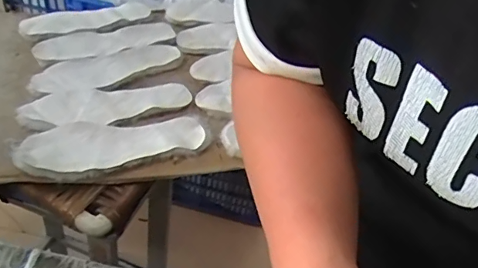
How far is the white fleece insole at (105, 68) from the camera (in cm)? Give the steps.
Endpoints: (27, 86), (181, 56)
Actual span: about 27.3 cm
Apparent span = sqrt((181 - 27)^2 + (86 - 56)^2) = 157 px
Focal length: about 470 px
Depth = focal length * actual span / apparent span = 470 * 27.3 / 157 = 81.7 cm
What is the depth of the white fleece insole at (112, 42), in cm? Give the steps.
Endpoints: (31, 52), (175, 31)
Actual span: about 27.3 cm
Apparent span = sqrt((175 - 31)^2 + (52 - 31)^2) = 146 px
Depth = focal length * actual span / apparent span = 470 * 27.3 / 146 = 87.9 cm
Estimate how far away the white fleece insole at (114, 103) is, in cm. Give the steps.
Endpoints: (16, 113), (192, 99)
Actual span: about 27.8 cm
Apparent span = sqrt((192 - 16)^2 + (113 - 99)^2) = 177 px
Depth = focal length * actual span / apparent span = 470 * 27.8 / 177 = 73.8 cm
